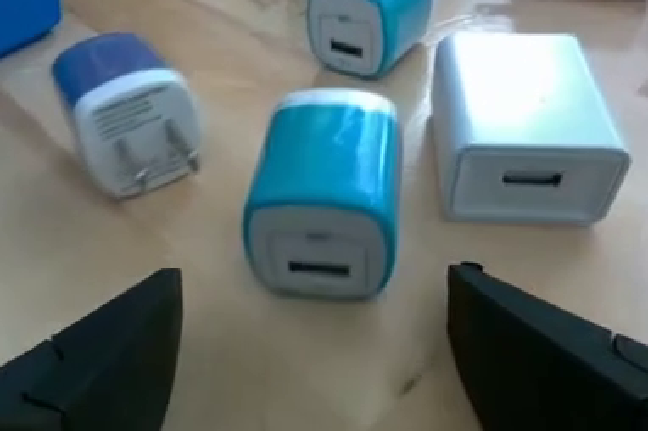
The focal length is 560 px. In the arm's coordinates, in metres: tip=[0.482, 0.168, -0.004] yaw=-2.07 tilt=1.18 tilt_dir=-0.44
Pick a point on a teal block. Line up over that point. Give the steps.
Teal block: at (319, 192)
Where the gripper would land: (328, 298)
Error right in the picture ≈ 0.000 m
Error up in the picture ≈ 0.006 m
Picture right, in the arm's axes = (cos(yaw), sin(yaw)) = (cos(-2.07), sin(-2.07)) = (-0.479, -0.878)
Picture up, in the arm's axes = (-sin(yaw), cos(yaw)) = (0.878, -0.479)
Move = error right × picture right + error up × picture up = 0.000 × (-0.479, -0.878) + 0.006 × (0.878, -0.479) = (0.005, -0.003) m
Goal = tip + move = (0.482, 0.168) + (0.005, -0.003) = (0.487, 0.165) m
Length of the move = √(0.005² + (-0.003)²) = 0.006 m
Lined up before the move (within 0.02 m)? 0.006 < 0.02, so yes
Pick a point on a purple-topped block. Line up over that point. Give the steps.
Purple-topped block: at (126, 104)
Where the gripper would land: (328, 298)
Error right in the picture ≈ -0.042 m
Error up in the picture ≈ 0.042 m
Picture right, in the arm's axes = (cos(yaw), sin(yaw)) = (cos(-2.07), sin(-2.07)) = (-0.479, -0.878)
Picture up, in the arm's axes = (-sin(yaw), cos(yaw)) = (0.878, -0.479)
Move = error right × picture right + error up × picture up = -0.042 × (-0.479, -0.878) + 0.042 × (0.878, -0.479) = (0.057, 0.017) m
Goal = tip + move = (0.482, 0.168) + (0.057, 0.017) = (0.539, 0.185) m
Length of the move = √(0.057² + 0.017²) = 0.059 m
Lined up before the move (within 0.02 m)? 0.059 ≥ 0.02, so no
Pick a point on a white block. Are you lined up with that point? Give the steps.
White block: at (525, 123)
Where the gripper would land: (328, 298)
Error right in the picture ≈ 0.045 m
Error up in the picture ≈ 0.030 m
Picture right, in the arm's axes = (cos(yaw), sin(yaw)) = (cos(-2.07), sin(-2.07)) = (-0.479, -0.878)
Picture up, in the arm's axes = (-sin(yaw), cos(yaw)) = (0.878, -0.479)
Move = error right × picture right + error up × picture up = 0.045 × (-0.479, -0.878) + 0.030 × (0.878, -0.479) = (0.005, -0.054) m
Goal = tip + move = (0.482, 0.168) + (0.005, -0.054) = (0.487, 0.114) m
Length of the move = √(0.005² + (-0.054)²) = 0.054 m
Lined up (within 0.02 m)? 0.054 ≥ 0.02, so no
